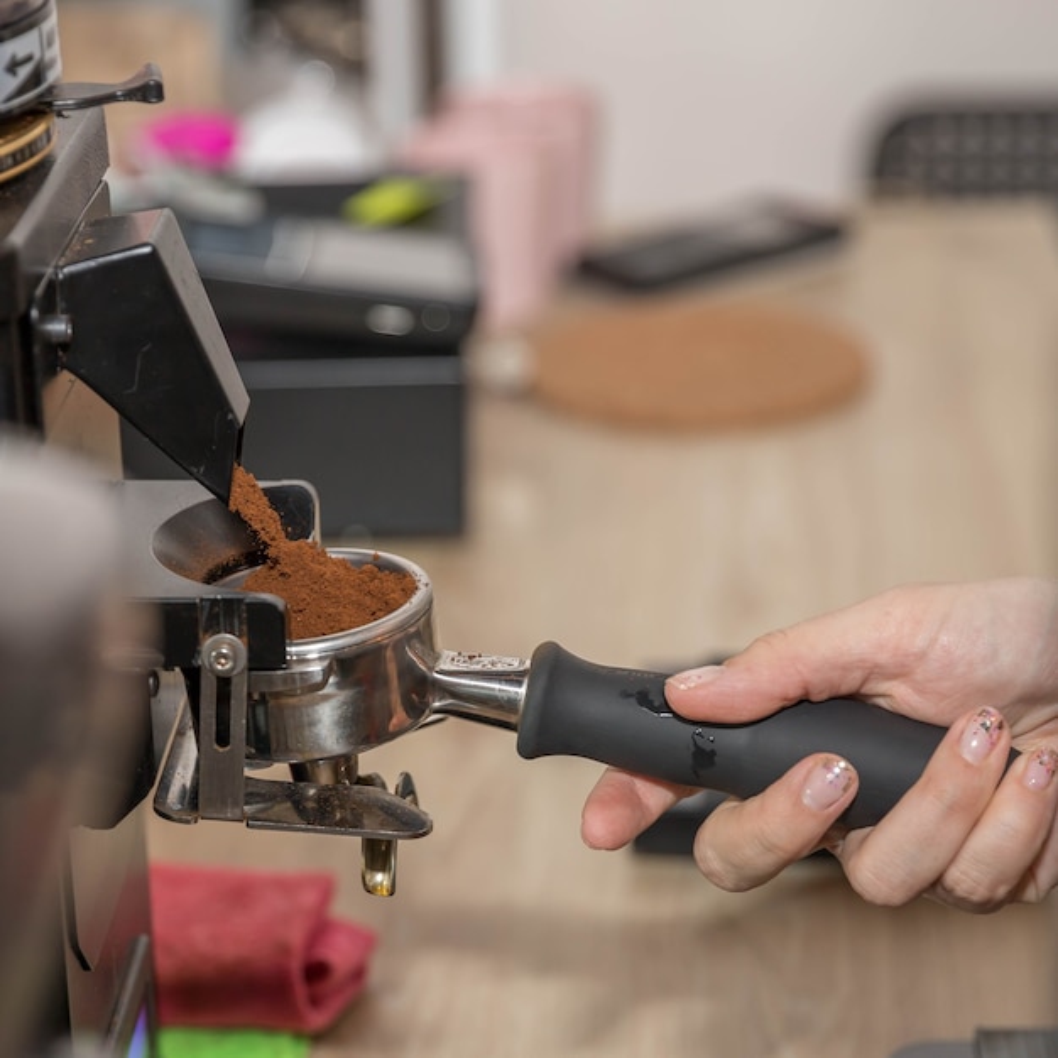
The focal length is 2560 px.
Which one is closer to the lens, the round cork trivet at (697, 365) or the black portafilter handle at (714, 747), in this image?
black portafilter handle
How long would the black portafilter handle at (714, 747) be if I held it up to a ruler, in inches? Just the number.
5.7
What is the real-world size of the round cork trivet at (697, 365) at its longest, in inches? Just the number.
7.2
How far is the red cloth at (252, 948) from me, looking through this camera, in inches? Just the number.
35.0
